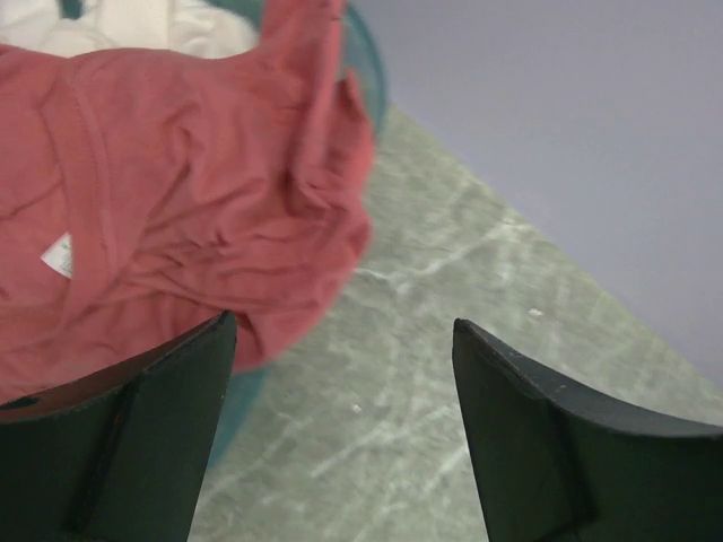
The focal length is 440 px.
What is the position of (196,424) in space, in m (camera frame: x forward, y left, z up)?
(0.116, 0.043, -0.040)

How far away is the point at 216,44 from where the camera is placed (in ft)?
0.992

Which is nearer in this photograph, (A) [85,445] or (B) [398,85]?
(A) [85,445]

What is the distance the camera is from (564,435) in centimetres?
6.8

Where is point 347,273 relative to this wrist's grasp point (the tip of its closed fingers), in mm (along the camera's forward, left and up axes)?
(136, 2, 18)

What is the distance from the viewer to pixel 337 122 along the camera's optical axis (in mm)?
318

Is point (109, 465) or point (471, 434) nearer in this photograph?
point (109, 465)

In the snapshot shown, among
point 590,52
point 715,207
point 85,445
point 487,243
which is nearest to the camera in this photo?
point 85,445

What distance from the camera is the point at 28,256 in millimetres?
223

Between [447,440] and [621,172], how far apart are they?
11.96 inches

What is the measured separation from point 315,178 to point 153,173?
0.092 metres

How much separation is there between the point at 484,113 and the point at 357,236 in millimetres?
205

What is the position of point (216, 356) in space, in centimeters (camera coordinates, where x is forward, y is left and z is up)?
(13.1, 4.3, -2.4)

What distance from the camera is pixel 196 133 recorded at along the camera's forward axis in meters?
0.232

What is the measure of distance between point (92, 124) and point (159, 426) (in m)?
0.200

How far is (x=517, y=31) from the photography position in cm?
31.7

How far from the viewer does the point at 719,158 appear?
0.343 metres

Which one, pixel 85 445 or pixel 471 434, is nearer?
pixel 85 445

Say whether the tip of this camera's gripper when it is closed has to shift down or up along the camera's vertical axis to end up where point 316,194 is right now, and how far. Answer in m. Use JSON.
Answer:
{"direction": "up", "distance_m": 0.066}

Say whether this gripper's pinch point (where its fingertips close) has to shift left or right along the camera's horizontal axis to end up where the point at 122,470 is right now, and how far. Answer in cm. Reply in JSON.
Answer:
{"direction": "left", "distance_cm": 3.8}

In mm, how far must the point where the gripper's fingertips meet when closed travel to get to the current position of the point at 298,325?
118

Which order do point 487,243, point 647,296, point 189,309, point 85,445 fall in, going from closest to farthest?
point 85,445
point 189,309
point 487,243
point 647,296

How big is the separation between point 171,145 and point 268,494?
27.1cm

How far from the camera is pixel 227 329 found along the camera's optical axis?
5.66 inches

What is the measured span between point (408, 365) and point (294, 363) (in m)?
0.117

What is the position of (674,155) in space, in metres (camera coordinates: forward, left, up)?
(0.356, -0.257, 0.097)

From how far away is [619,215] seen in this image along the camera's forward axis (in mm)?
451
